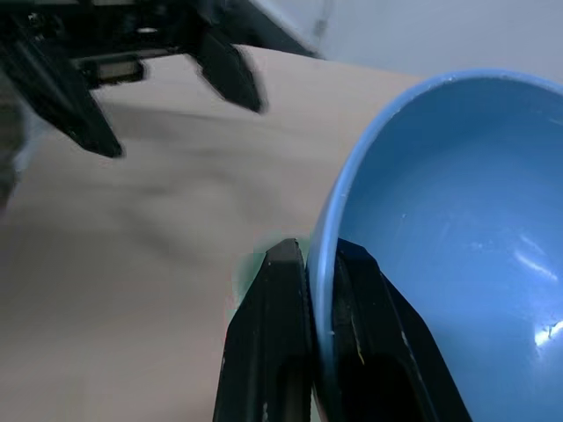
the blue bowl at [458, 219] z-depth (centimeters): 13.0
the surface at [338, 381] depth (from camera) (centimeters): 6.3
farther of the surface at [501, 291] and the surface at [216, 173]: surface at [216, 173]
3D dist the surface at [338, 381] to the blue bowl at [458, 219] (centimeters): 9.3
depth to the surface at [109, 57] (centimeters): 17.2
less depth (the surface at [261, 207] vs the surface at [403, 262]): surface at [403, 262]
the surface at [204, 202] depth from viewpoint (centimeters): 30.1
the surface at [403, 262] distance from the surface at [261, 207] (centimeters): 20.2
